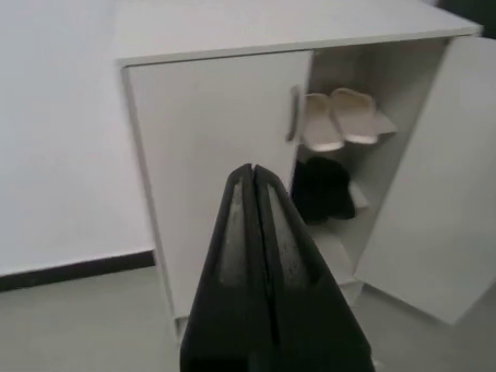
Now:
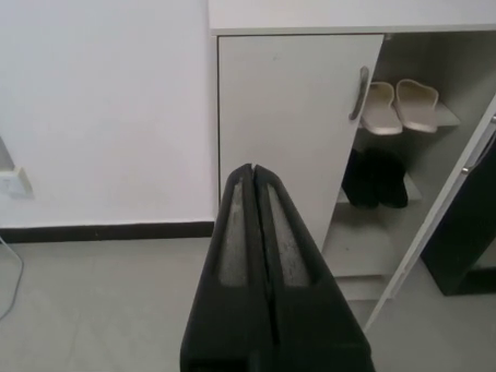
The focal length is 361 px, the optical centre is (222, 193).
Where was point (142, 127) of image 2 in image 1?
[65, 161]
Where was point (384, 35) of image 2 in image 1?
[311, 51]
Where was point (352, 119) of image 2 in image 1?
[289, 140]
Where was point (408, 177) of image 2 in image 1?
[353, 185]
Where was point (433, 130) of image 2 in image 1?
[374, 141]
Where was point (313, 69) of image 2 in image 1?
[239, 92]
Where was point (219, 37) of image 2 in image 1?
[128, 67]
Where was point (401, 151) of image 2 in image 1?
[344, 159]
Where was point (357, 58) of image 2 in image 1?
[286, 77]
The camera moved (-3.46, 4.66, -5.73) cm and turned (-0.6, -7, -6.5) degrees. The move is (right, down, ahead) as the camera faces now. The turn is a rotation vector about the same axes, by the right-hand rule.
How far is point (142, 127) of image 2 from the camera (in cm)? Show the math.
Match in image 1: (65, 161)
Lens distortion: small
With the camera's turn undone = (65, 161) rotated by (0.6, 7, 6.5) degrees = (119, 144)
Parallax in x = 119 - 142 = -23 px
Pixels from centre = 119 - 222 = -103 px
Depth = (focal length * move right - pixels from centre * move ahead) / parallax = (361 * (-3.46) - (-103) * (-5.73)) / (-23) = (-1249.06 - 590.19) / (-23) = -1839.25 / (-23) = 80.0 cm
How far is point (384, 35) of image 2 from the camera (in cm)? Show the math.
Match in image 1: (311, 51)
Lens distortion: small
With the camera's turn undone = (311, 51) rotated by (0.6, 7, 6.5) degrees = (377, 55)
Parallax in y = 55 - 35 = 20 px
Pixels from centre = 55 - 193 = -138 px
Depth = (focal length * move down - pixels from centre * move ahead) / parallax = (361 * 4.66 - (-138) * (-5.73)) / 20 = (1682.26 - 790.74) / 20 = 891.52 / 20 = 44.6 cm
